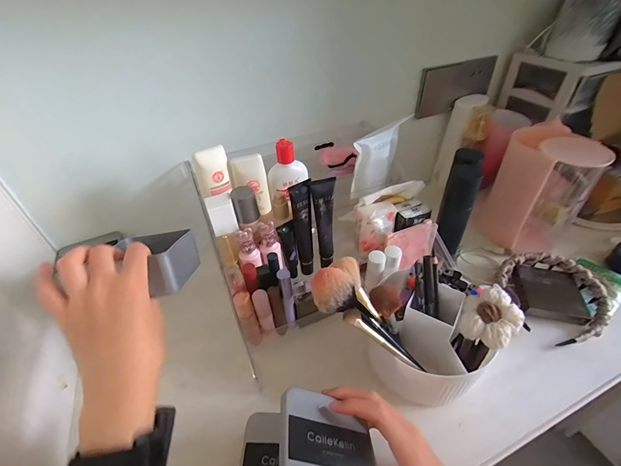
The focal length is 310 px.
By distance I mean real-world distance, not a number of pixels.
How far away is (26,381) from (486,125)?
75.9cm

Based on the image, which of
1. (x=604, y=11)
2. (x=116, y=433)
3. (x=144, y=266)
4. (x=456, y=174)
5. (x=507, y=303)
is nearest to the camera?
(x=116, y=433)

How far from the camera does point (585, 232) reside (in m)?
0.586

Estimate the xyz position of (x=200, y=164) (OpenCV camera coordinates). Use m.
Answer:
(-0.130, -0.082, 0.374)

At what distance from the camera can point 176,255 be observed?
0.349m

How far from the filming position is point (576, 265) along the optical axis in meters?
0.478

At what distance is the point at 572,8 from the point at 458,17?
28.0cm

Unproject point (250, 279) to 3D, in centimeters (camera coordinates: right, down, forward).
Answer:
(-6.8, 5.3, 35.5)

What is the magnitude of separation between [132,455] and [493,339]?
0.326 m

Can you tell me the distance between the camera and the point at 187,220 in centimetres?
53.7

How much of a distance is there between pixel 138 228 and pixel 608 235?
83.1 centimetres

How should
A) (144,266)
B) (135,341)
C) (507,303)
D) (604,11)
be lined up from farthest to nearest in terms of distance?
(604,11), (507,303), (144,266), (135,341)

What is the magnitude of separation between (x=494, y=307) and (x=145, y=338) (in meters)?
0.337

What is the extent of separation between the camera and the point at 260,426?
1.053 feet

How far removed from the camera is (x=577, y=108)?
0.549 metres

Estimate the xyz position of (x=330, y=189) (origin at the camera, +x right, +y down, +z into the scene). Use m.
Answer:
(0.024, -0.052, 0.378)

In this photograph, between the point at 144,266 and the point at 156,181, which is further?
the point at 156,181

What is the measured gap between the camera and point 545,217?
1.662ft

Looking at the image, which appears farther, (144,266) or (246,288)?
(246,288)

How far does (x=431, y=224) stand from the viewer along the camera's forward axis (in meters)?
0.453

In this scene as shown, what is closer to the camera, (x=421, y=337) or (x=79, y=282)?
(x=79, y=282)

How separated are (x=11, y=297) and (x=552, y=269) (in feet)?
2.356

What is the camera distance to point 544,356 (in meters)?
0.410
